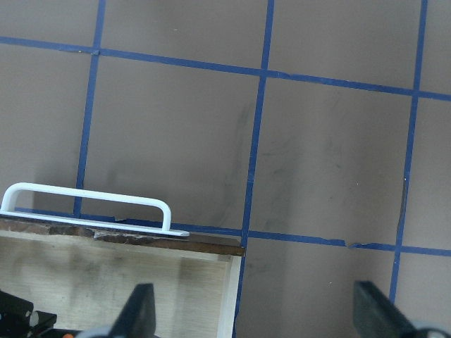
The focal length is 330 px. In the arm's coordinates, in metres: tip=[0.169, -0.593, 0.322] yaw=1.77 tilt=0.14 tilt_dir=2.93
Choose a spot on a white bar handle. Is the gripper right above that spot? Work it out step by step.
White bar handle: pixel (10, 197)
Going straight down, the gripper lands at: (224, 216)
Error right in the picture ≈ -0.220 m
Error up in the picture ≈ 0.040 m
Picture right, in the arm's axes = (cos(yaw), sin(yaw)) = (cos(1.77), sin(1.77)) = (-0.198, 0.980)
Picture up, in the arm's axes = (-sin(yaw), cos(yaw)) = (-0.980, -0.198)
Move = error right × picture right + error up × picture up = -0.220 × (-0.198, 0.980) + 0.040 × (-0.980, -0.198) = (0.004, -0.224) m
Target = tip + move = (0.169, -0.593) + (0.004, -0.224) = (0.173, -0.817) m
Distance to move = √(0.004² + (-0.224)²) = 0.224 m
Lined up (within 0.02 m)? 0.224 ≥ 0.02, so no
